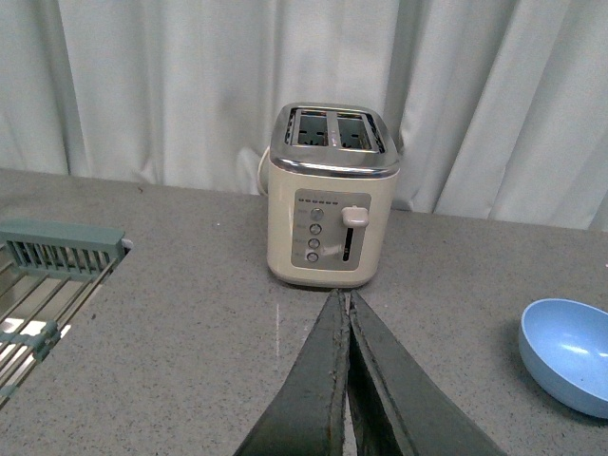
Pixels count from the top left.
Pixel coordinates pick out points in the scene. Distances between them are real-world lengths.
Distance between the point at (x=376, y=176) and the point at (x=502, y=46) please -> 30.8 cm
The point at (x=413, y=399) from the point at (x=29, y=435), distance? -> 40.3 cm
How far apart are the point at (x=252, y=237) and the point at (x=88, y=415) in real space, point to point? -> 32.2 cm
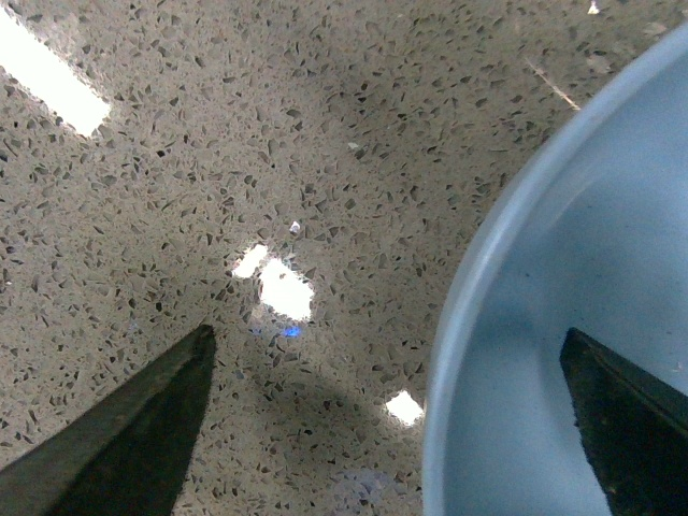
Distance between the point at (x=297, y=68) and the point at (x=199, y=356) please -> 7.0 cm
The point at (x=407, y=367) from the point at (x=20, y=169), distance? -> 10.9 cm
How far apart are the point at (x=429, y=53) and the point at (x=315, y=393) in real space, point to point? -> 9.0 cm
